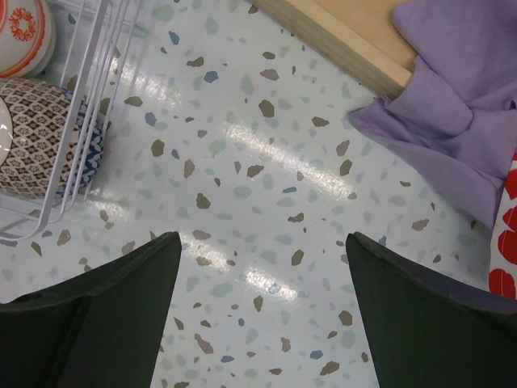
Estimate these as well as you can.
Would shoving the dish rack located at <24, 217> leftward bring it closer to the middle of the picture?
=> no
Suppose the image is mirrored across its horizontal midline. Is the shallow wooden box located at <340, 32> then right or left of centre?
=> right
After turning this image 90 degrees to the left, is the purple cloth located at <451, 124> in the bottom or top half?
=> top
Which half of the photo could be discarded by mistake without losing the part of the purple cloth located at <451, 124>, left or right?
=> left
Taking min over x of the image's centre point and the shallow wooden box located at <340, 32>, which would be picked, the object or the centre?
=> the centre
